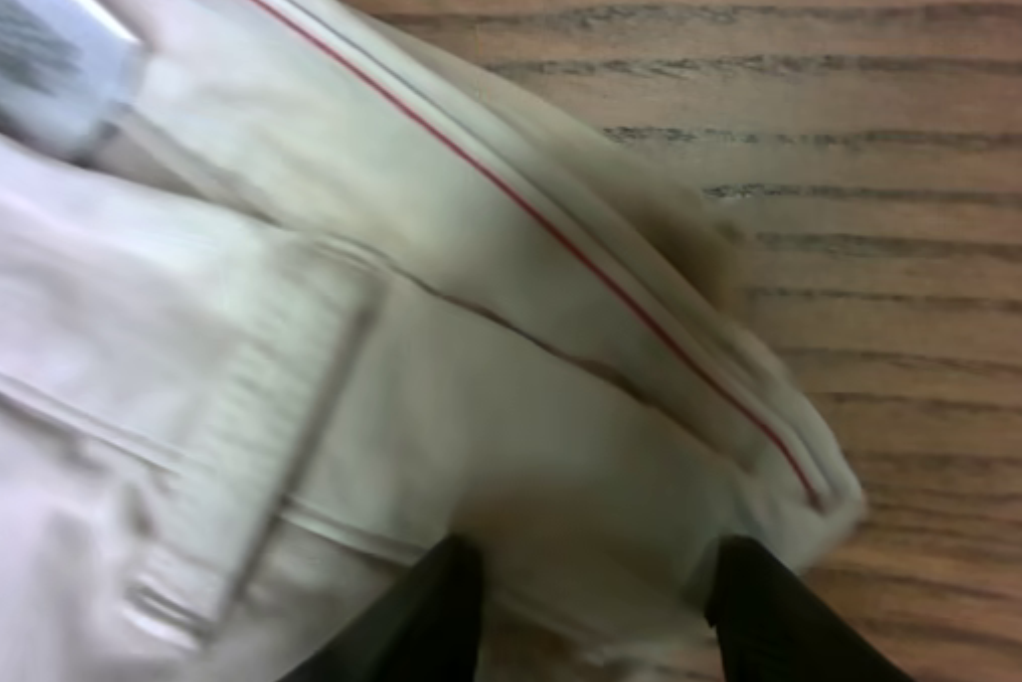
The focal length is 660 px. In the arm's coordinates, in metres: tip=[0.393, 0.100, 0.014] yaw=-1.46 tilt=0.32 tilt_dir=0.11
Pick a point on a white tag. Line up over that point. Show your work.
White tag: at (51, 55)
Spot straight below the gripper: (596, 528)
Error right in the image ≈ -0.096 m
Error up in the image ≈ 0.081 m
Image right, in the arm's axes = (cos(yaw), sin(yaw)) = (cos(-1.46), sin(-1.46)) = (0.111, -0.994)
Image up, in the arm's axes = (-sin(yaw), cos(yaw)) = (0.994, 0.111)
Move = error right * image right + error up * image up = -0.096 * (0.111, -0.994) + 0.081 * (0.994, 0.111) = (0.070, 0.104) m
New position = tip + move = (0.393, 0.100) + (0.070, 0.104) = (0.463, 0.204) m
Length of the move = sqrt(0.070^2 + 0.104^2) = 0.125 m
Lined up before the move (within 0.02 m)? 0.125 >= 0.02, so no
